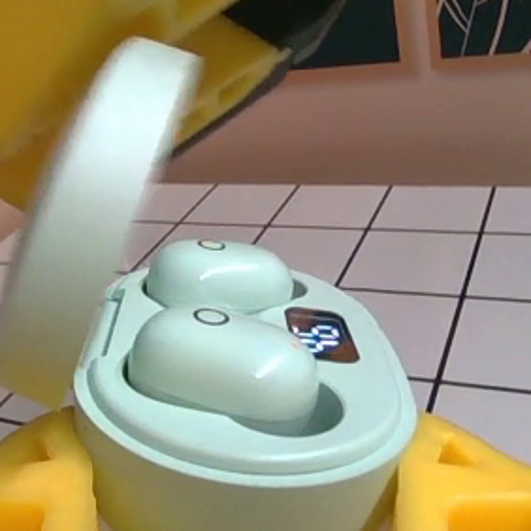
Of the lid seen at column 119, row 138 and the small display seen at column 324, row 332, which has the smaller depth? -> The lid is nearer the lens.
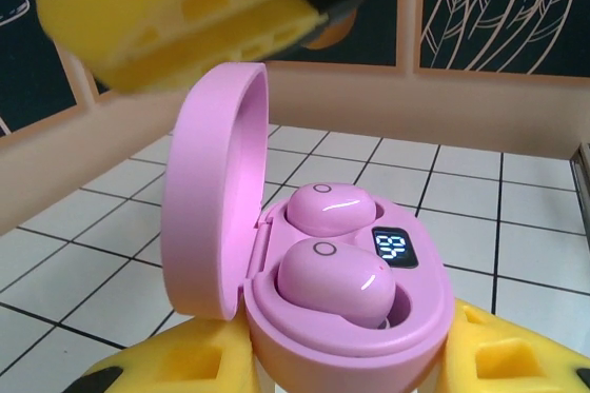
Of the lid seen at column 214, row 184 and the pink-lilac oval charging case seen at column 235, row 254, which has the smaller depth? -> The lid is nearer the lens.
